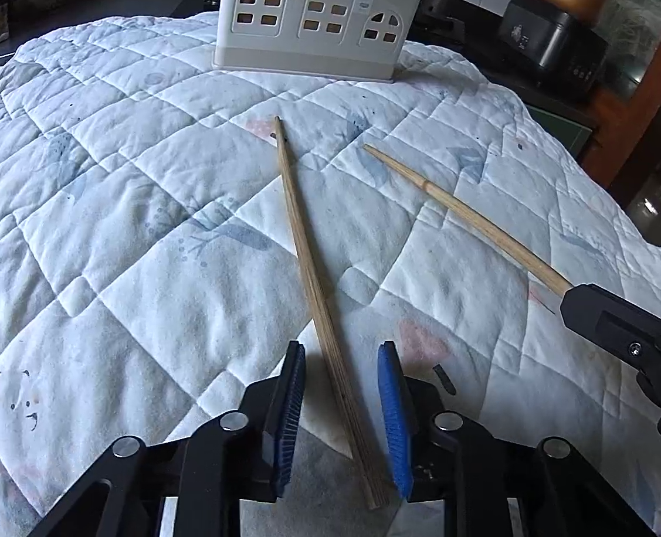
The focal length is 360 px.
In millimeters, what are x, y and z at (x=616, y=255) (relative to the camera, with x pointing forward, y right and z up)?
(246, 251, 10)

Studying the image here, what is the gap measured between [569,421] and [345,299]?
0.126 meters

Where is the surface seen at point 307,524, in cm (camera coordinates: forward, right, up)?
(9.4, -0.8, -8.1)

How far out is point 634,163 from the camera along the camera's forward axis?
2.517 feet

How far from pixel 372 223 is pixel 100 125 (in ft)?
0.655

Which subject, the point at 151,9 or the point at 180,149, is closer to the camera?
the point at 180,149

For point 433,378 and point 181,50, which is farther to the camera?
point 181,50

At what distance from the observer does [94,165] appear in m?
0.175

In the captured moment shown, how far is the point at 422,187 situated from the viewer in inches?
8.92

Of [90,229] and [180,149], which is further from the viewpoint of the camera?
[180,149]

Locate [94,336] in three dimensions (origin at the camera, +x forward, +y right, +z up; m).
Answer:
(0.116, -0.091, -0.027)

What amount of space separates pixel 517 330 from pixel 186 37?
17.41 inches

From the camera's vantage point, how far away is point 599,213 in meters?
0.288

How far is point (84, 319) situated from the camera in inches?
4.71

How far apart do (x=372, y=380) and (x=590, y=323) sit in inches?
3.49

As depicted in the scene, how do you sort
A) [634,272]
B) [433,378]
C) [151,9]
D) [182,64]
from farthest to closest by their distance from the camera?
[151,9] → [182,64] → [634,272] → [433,378]

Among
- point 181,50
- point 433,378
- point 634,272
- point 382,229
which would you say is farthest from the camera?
point 181,50

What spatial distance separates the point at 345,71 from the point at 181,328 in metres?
0.305

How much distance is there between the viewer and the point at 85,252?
0.139 m

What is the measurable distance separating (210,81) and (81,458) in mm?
285

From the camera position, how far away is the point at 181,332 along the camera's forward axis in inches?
5.04

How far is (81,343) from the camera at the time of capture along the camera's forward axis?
0.370 ft

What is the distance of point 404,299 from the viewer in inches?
6.43
